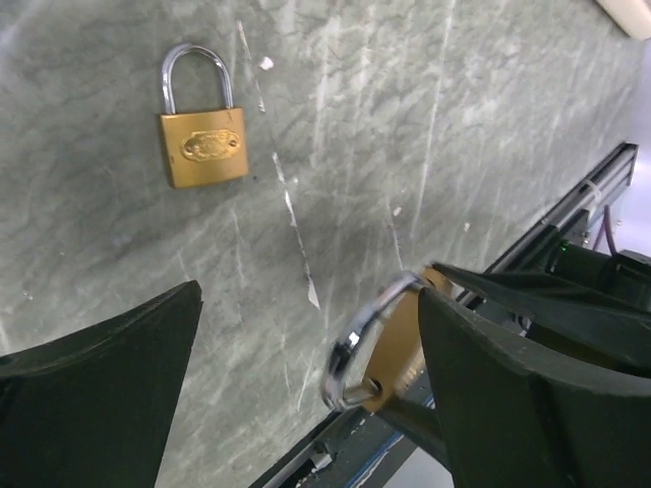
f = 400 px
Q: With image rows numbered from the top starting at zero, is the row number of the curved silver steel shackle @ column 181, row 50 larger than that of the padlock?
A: no
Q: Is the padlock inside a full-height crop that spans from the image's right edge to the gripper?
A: no
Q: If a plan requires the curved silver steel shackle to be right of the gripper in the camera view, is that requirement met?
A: no
